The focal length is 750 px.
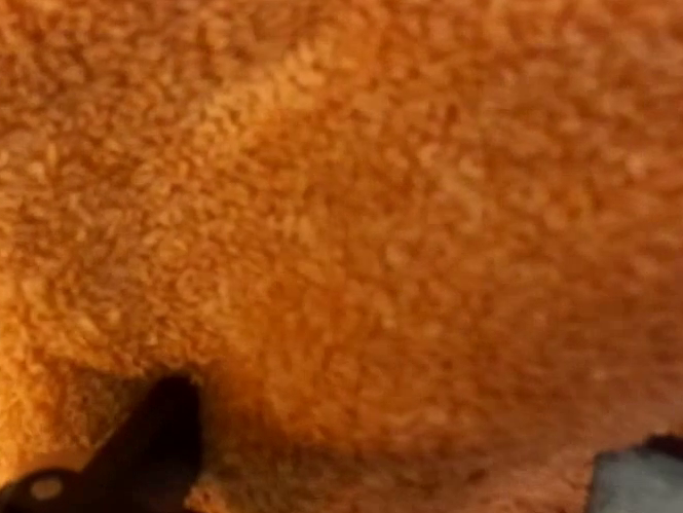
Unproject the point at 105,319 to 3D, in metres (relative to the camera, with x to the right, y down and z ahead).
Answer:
(-0.040, 0.011, 0.124)

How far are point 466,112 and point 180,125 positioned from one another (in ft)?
0.137

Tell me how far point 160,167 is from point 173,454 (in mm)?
47

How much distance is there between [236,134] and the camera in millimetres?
111

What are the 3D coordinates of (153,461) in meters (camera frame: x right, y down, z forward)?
(-0.029, 0.031, 0.112)

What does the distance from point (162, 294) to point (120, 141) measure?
0.026 metres

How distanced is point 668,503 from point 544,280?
3.9cm

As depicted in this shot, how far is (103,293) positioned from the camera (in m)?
0.122

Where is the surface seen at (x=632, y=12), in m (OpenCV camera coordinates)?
(0.035, -0.029, 0.097)

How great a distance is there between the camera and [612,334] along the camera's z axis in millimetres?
113

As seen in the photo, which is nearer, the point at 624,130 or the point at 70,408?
the point at 624,130

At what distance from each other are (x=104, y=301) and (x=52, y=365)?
0.016 meters

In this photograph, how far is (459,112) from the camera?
0.104 meters

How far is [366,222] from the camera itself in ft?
0.362

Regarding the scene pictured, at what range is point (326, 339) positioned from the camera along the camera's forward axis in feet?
0.384

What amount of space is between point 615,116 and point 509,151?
13 mm

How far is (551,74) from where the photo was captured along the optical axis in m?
0.101

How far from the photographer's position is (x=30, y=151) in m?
0.113

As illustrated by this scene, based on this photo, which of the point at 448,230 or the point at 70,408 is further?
the point at 70,408

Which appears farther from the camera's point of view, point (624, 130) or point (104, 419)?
point (104, 419)

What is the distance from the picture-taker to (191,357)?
0.126m
